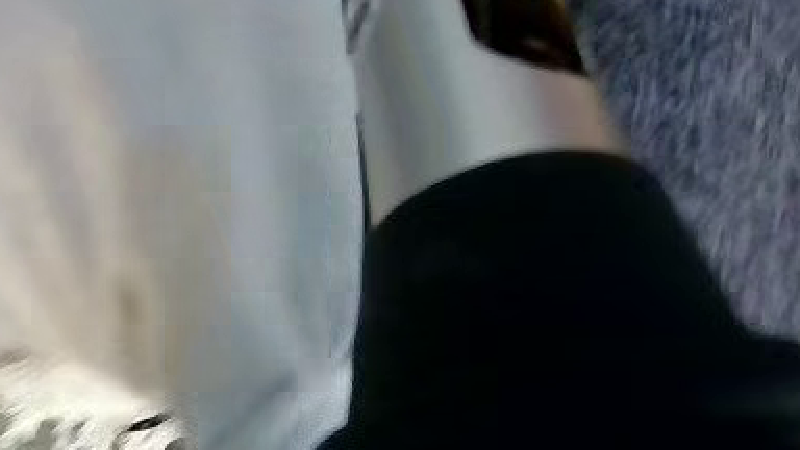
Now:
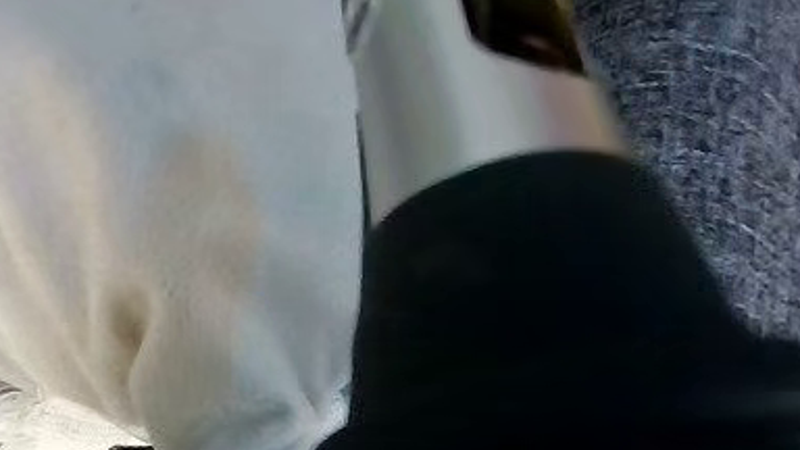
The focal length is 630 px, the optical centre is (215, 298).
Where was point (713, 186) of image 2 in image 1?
[683, 136]
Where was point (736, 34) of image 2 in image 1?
out of view
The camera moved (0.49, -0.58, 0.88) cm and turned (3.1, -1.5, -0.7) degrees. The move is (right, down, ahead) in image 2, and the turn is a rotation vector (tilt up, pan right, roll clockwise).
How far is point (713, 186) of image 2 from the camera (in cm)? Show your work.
In image 1: (683, 136)
Lens distortion: small
With the camera's turn undone = (683, 136) rotated by (-3.1, 1.5, 0.7) degrees = (705, 175)
Disparity in y = 175 − 186 = -11 px
Pixels from centre = 175 − 298 = -123 px
Depth = (focal length × move down − pixels from centre × move ahead) ÷ disparity = (630 × (-0.58) − (-123) × 0.88) ÷ (-11) = (-365.4 − (-108.24)) ÷ (-11) = -257.16 ÷ (-11) = 23.4 cm
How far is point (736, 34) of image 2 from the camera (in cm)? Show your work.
In image 1: out of view, so can't triangulate
Depth by eye ≈ 23.2 cm
